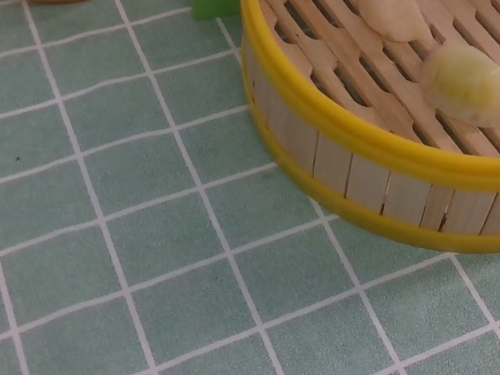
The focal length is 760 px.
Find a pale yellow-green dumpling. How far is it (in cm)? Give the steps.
Location: (468, 88)
Edge pixels: (462, 119), (492, 61)
Size in pixels = sqrt((492 - 462)^2 + (119 - 61)^2) = 65 px
True size: about 3.0 cm
Distance = focal length * true size / size in pixels = 760 * 3.0 / 65 = 35.1 cm
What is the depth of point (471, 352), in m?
0.332
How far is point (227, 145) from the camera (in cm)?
38.8
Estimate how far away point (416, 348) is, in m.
0.332
